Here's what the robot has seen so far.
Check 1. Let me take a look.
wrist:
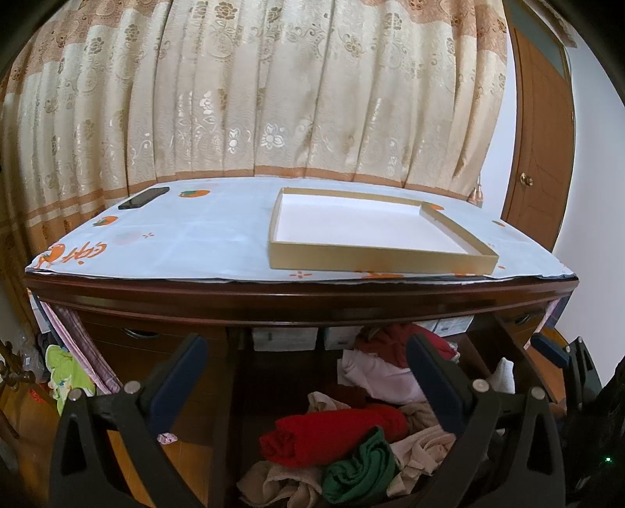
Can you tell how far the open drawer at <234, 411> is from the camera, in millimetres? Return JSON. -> {"answer_mm": 195}
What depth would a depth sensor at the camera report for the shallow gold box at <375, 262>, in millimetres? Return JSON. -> {"answer_mm": 238}
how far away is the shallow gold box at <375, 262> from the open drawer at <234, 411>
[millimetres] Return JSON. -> {"answer_mm": 207}
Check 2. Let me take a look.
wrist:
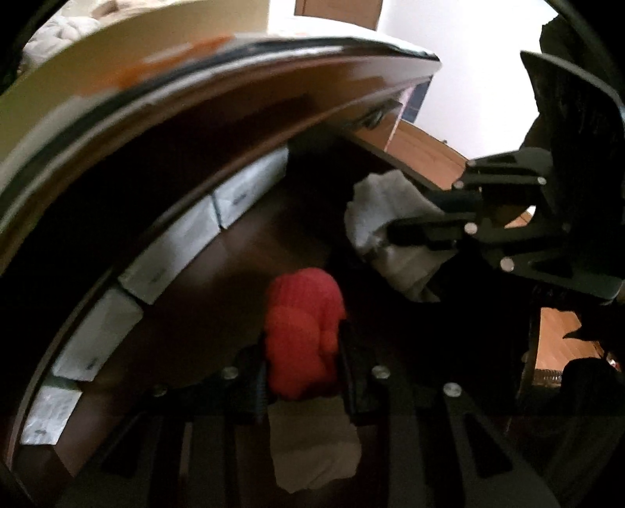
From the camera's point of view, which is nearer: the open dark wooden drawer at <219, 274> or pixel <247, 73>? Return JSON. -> {"answer": "pixel <247, 73>"}
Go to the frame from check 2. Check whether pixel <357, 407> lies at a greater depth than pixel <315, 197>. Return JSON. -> {"answer": false}
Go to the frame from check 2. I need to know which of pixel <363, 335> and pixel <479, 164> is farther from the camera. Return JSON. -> {"answer": "pixel <363, 335>"}
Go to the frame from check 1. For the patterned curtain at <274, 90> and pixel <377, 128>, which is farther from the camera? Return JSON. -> {"answer": "pixel <377, 128>"}
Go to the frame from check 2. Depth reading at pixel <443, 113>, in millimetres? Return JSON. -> {"answer_mm": 1244}
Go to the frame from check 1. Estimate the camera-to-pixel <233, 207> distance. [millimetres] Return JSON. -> {"answer_mm": 411}
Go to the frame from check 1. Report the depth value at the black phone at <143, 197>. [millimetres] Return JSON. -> {"answer_mm": 469}
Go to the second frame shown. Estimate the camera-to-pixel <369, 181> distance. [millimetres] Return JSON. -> {"answer_mm": 123}
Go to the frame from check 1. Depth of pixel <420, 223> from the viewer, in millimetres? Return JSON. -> {"answer_mm": 418}
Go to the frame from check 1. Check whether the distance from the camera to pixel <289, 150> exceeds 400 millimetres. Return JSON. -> {"answer": true}
